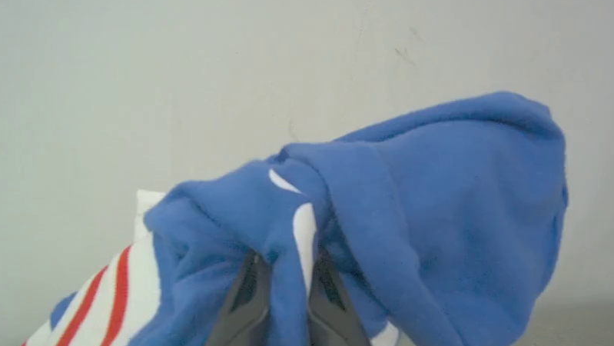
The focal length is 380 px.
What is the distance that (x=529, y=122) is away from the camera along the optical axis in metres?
0.12

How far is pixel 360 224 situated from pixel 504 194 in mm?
53

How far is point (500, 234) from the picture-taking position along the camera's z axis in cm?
11.1

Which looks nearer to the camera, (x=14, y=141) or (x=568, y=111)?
(x=14, y=141)

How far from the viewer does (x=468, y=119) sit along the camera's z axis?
12.1 cm

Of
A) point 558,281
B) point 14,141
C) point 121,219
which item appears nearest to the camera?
point 14,141

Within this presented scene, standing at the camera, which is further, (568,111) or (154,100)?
(568,111)

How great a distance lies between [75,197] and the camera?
16.55 inches

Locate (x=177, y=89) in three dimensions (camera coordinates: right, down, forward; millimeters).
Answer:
(-136, -86, 398)

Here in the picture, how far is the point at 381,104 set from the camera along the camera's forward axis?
17.44 inches

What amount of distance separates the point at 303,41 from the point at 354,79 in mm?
70

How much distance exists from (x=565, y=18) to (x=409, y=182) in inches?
18.41

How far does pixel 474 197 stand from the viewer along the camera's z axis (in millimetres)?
111

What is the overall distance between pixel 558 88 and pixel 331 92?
0.29 m

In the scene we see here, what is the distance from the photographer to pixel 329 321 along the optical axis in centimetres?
7.3

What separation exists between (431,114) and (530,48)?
41.7 cm

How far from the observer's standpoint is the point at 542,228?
12.5 cm

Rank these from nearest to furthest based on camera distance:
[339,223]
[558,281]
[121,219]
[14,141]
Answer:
1. [339,223]
2. [14,141]
3. [121,219]
4. [558,281]

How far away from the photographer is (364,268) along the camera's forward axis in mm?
94

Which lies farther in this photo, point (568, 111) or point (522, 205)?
point (568, 111)

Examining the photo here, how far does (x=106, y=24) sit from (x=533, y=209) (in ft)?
1.29

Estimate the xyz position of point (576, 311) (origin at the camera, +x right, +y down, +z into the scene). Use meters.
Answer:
(0.476, 0.244, 0.646)

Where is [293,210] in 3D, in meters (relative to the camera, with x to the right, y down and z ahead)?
(-0.004, 0.010, 0.097)
